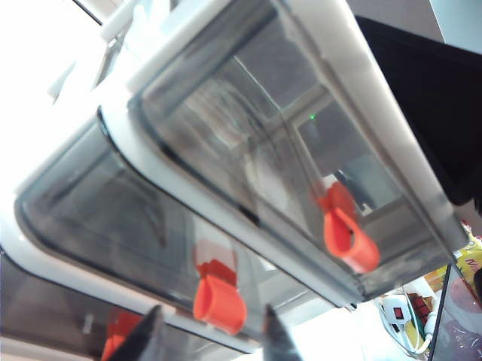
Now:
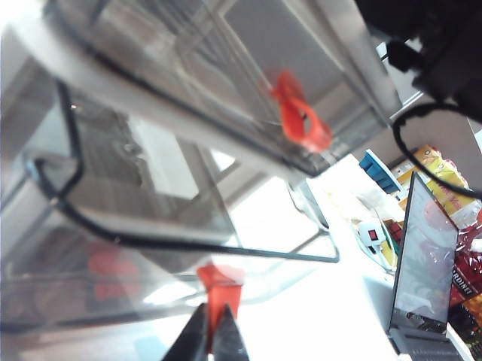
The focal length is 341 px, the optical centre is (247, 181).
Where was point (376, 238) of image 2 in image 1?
[401, 317]
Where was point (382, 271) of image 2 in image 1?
[406, 353]
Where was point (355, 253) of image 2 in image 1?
[379, 332]
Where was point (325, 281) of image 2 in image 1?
out of view
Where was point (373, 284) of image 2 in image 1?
out of view
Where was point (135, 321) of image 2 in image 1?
out of view
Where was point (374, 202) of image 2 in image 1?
hidden
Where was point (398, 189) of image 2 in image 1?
hidden
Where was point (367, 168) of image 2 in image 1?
hidden
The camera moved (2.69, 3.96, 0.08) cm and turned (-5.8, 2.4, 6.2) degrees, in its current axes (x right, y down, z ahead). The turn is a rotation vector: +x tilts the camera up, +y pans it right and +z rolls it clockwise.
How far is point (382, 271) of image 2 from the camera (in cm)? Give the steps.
In image 1: (406, 353)
Lens distortion: small
Corrected for the turn = (406, 353) rotated by (5.8, -2.4, -6.2) degrees = (398, 293)
Parallax in y = 293 - 271 = 22 px
Pixels from centre = 293 - 181 = 112 px
Depth = (focal length * move down - pixels from centre * move ahead) / parallax = (341 * 3.96 - 112 * 0.08) / 22 = (1350.36 - 8.96) / 22 = 1341.4 / 22 = 61.0 cm
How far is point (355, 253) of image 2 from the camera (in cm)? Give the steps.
In image 1: (379, 332)
Lens distortion: small
Corrected for the turn = (379, 332) rotated by (5.8, -2.4, -6.2) degrees = (371, 277)
Parallax in y = 277 - 253 = 24 px
Pixels from centre = 277 - 181 = 96 px
Depth = (focal length * move down - pixels from centre * move ahead) / parallax = (341 * 3.96 - 96 * 0.08) / 24 = (1350.36 - 7.68) / 24 = 1342.68 / 24 = 55.9 cm
